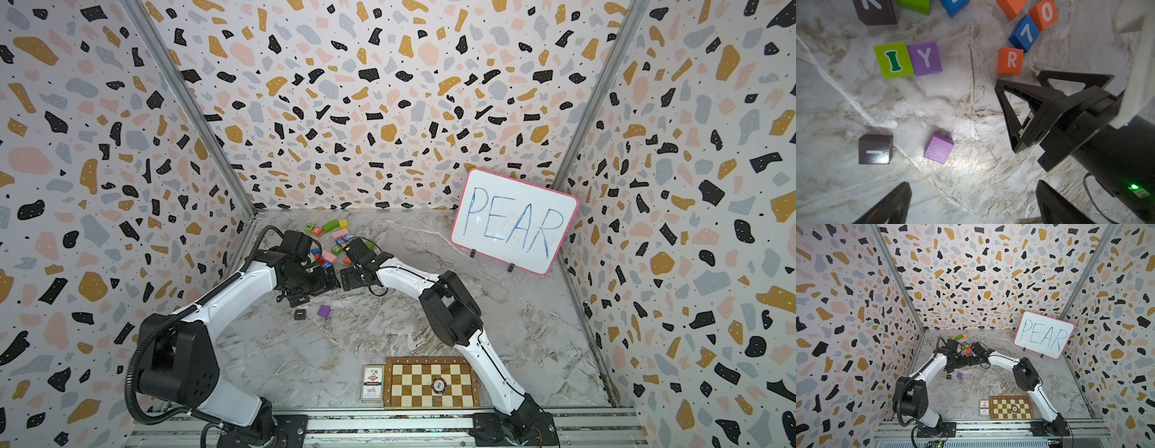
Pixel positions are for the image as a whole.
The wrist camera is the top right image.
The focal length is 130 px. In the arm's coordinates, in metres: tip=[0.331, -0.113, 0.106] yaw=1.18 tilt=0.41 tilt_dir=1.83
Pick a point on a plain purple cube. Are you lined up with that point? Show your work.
Plain purple cube: at (939, 147)
Where the gripper would land: (954, 143)
Offset right in the image ~ -0.020 m
Offset up in the image ~ -0.004 m
Image right, in the arm's axes = (cos(yaw), sin(yaw)) = (cos(1.18), sin(1.18)) = (0.381, 0.925)
Image up, in the arm's axes = (-sin(yaw), cos(yaw)) = (-0.925, 0.381)
Move = offset right * image right + offset up * image up = -0.020 * (0.381, 0.925) + (-0.004) * (-0.925, 0.381) = (-0.004, -0.020) m
Goal = tip + move = (0.331, -0.113) + (-0.004, -0.020) = (0.327, -0.133) m
Length of the move = sqrt((-0.004)**2 + (-0.020)**2) = 0.02040 m
Lined up (within 0.02 m)? 0.02040 >= 0.02, so no
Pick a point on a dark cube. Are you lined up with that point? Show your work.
Dark cube: at (875, 149)
Where the gripper would land: (954, 143)
Offset right in the image ~ -0.088 m
Offset up in the image ~ 0.006 m (measured in the arm's xy plane; from this camera angle, the point appears below the landing spot)
Image right, in the arm's axes = (cos(yaw), sin(yaw)) = (cos(1.18), sin(1.18)) = (0.381, 0.925)
Image up, in the arm's axes = (-sin(yaw), cos(yaw)) = (-0.925, 0.381)
Move = offset right * image right + offset up * image up = -0.088 * (0.381, 0.925) + 0.006 * (-0.925, 0.381) = (-0.039, -0.079) m
Goal = tip + move = (0.331, -0.113) + (-0.039, -0.079) = (0.292, -0.192) m
Length of the move = sqrt((-0.039)**2 + (-0.079)**2) = 0.088 m
Lined up (within 0.02 m)? 0.088 >= 0.02, so no
